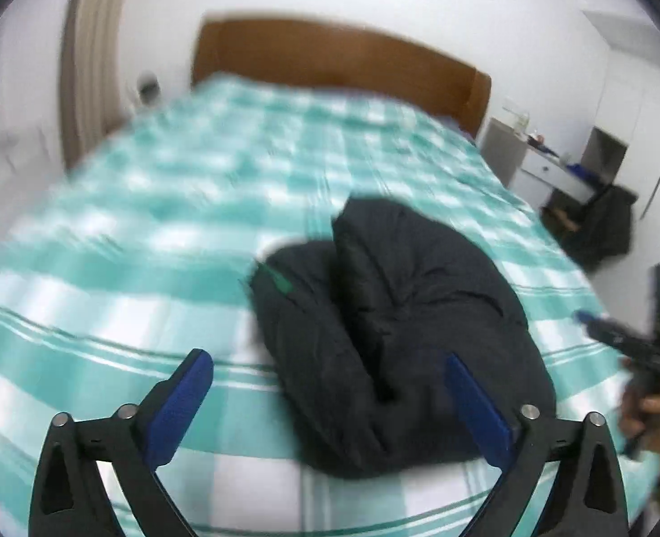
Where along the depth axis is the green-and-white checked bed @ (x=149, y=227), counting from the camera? 32.2 cm
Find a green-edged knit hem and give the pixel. I can't spot any green-edged knit hem.
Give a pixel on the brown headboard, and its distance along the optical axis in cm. (x=338, y=60), 129.8 cm
